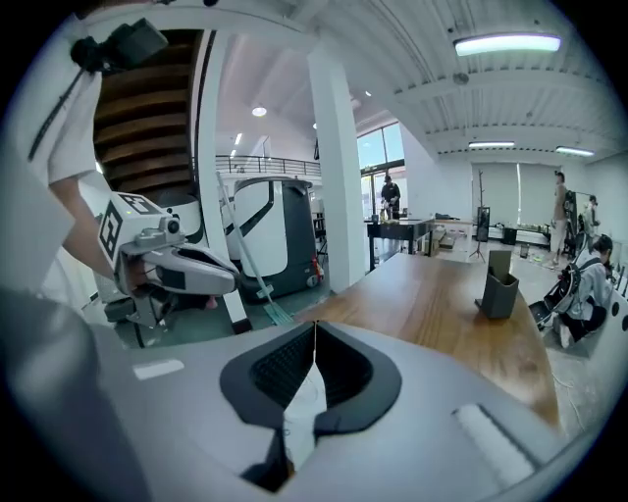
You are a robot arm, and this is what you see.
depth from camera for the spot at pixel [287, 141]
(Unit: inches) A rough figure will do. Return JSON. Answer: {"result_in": 236}
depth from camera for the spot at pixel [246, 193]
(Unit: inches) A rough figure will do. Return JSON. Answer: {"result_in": 42}
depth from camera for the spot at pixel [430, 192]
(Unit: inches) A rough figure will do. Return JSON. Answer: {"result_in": 164}
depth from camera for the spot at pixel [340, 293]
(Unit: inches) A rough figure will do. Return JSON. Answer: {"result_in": 19}
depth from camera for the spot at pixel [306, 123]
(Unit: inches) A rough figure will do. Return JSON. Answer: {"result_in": 221}
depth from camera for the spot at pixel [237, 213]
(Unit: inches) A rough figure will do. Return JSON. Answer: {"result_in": 44}
